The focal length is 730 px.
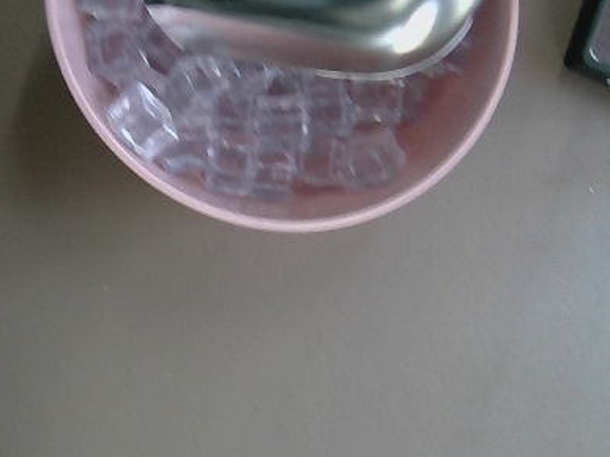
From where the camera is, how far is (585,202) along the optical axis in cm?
44.6

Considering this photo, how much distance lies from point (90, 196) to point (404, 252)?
176 mm

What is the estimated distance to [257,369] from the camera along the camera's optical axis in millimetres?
393

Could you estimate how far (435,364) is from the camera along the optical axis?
16.46 inches

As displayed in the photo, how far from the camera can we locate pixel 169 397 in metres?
0.380

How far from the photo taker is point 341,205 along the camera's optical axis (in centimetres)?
34.1

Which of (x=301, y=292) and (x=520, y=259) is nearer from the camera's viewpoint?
(x=301, y=292)

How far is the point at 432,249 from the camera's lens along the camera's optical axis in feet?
1.380

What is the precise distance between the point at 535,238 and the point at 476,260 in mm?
39

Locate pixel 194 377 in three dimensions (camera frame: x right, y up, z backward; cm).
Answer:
(-5.9, -8.0, -38.4)

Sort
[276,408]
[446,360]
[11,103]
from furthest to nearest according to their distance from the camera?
[446,360], [276,408], [11,103]

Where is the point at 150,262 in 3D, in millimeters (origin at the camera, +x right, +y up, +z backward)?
(-82, -18, -381)

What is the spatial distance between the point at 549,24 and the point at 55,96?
28.7 cm

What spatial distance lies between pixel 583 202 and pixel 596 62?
0.083 m

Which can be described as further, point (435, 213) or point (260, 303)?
point (435, 213)

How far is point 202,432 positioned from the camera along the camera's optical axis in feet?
1.260

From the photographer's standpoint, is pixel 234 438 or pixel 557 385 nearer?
pixel 234 438

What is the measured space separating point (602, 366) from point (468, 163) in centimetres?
14.7

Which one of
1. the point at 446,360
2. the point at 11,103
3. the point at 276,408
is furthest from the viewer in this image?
the point at 446,360

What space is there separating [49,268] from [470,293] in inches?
9.23

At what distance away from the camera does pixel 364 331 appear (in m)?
0.409

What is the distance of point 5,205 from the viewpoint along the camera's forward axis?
14.35 inches

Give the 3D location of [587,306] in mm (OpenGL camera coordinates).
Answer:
(168, -47, -443)
